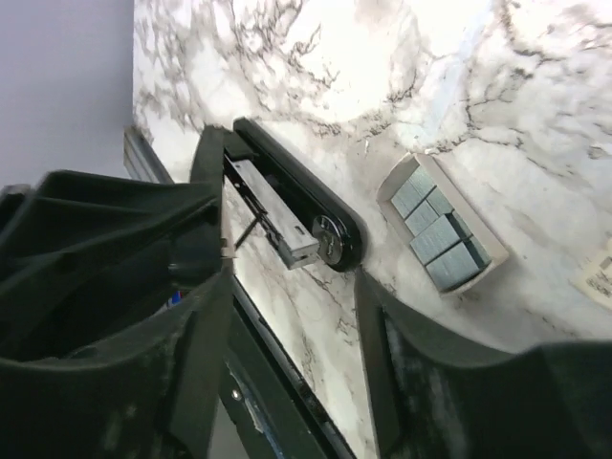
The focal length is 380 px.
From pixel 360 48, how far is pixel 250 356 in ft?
0.885

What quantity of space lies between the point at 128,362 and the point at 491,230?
13.4 cm

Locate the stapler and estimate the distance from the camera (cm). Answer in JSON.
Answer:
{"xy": [330, 234], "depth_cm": 20.3}

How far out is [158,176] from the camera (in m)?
0.504

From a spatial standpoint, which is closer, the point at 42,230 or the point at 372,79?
the point at 42,230

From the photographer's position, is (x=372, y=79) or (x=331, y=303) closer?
(x=372, y=79)

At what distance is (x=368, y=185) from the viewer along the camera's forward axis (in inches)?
7.80

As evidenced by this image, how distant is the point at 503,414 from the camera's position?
45 mm

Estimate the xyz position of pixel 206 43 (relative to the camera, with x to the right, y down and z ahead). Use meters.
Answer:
(-0.092, -0.169, 0.335)

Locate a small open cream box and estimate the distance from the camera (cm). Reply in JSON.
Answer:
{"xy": [487, 264], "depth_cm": 13.8}

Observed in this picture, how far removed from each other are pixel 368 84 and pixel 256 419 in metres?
0.295

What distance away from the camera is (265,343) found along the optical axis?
32.6 centimetres

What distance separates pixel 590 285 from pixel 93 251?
17.5 centimetres

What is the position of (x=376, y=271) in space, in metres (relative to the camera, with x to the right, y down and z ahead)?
(0.036, 0.021, 0.202)

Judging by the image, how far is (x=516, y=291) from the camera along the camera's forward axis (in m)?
0.142

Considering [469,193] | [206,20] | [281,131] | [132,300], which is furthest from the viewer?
[206,20]

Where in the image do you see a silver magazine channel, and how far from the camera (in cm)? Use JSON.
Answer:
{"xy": [273, 216], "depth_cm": 21.3}

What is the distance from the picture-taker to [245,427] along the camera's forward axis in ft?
1.202

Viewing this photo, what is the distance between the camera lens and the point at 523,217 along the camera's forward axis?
0.450ft

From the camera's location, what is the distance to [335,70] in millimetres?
207
